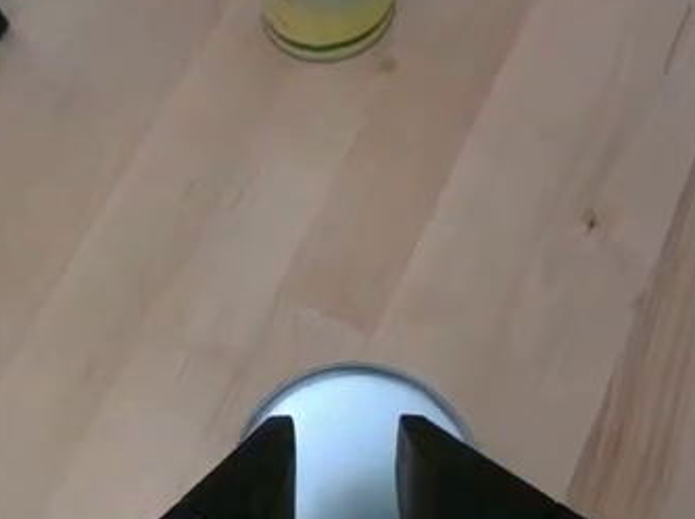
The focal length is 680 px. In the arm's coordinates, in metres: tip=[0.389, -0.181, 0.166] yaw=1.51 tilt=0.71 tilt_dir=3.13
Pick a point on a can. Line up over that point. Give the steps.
Can: pixel (334, 488)
Going straight down, the gripper lands at: (329, 490)
Error right in the image ≈ 0.002 m
Error up in the image ≈ 0.000 m
Image right, in the arm's axes = (cos(yaw), sin(yaw)) = (cos(1.51), sin(1.51)) = (0.061, 0.998)
Image up, in the arm's axes = (-sin(yaw), cos(yaw)) = (-0.998, 0.061)
Move = error right × image right + error up × image up = 0.002 × (0.061, 0.998) + 0.000 × (-0.998, 0.061) = (0.000, 0.002) m
Target = tip + move = (0.389, -0.181) + (0.000, 0.002) = (0.389, -0.179) m
Distance to move = √(0.000² + 0.002²) = 0.002 m
Lined up before moving (within 0.02 m)? 0.002 < 0.02, so yes
